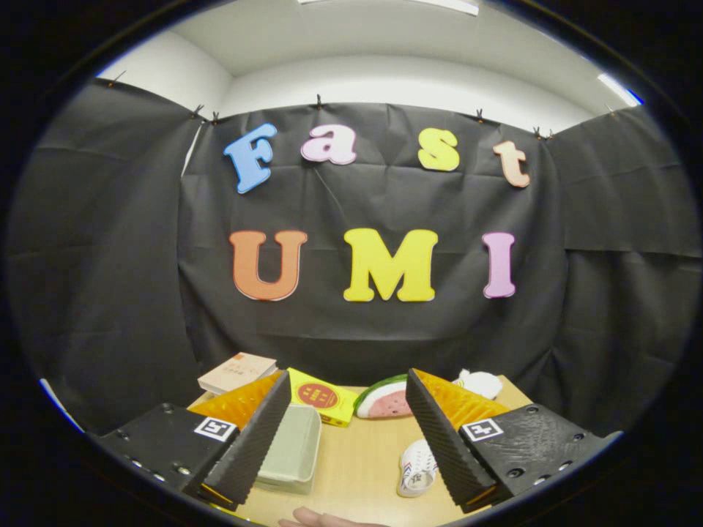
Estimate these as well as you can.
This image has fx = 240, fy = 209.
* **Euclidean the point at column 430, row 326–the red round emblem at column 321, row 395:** 49 cm
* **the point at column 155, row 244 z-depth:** 75 cm
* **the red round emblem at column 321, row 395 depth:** 58 cm
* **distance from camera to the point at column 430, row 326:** 83 cm
